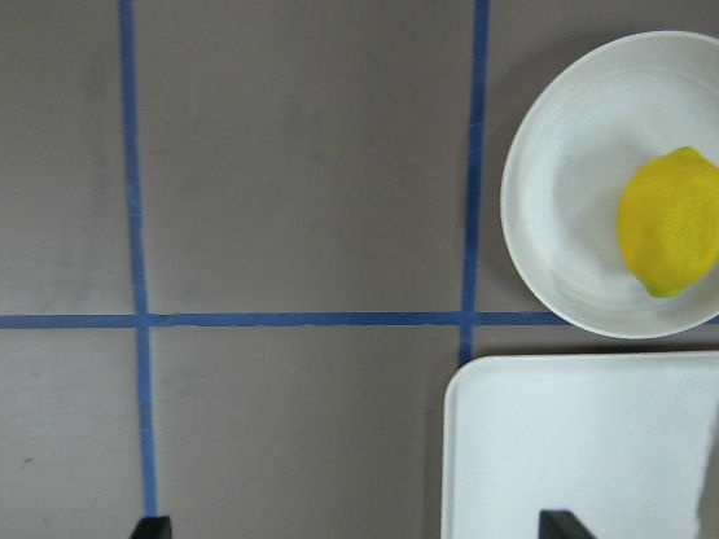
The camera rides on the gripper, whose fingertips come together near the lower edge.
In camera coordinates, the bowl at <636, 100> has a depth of 41.0 cm.
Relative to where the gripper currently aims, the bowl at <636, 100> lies 21.2 cm to the right and 17.3 cm up.
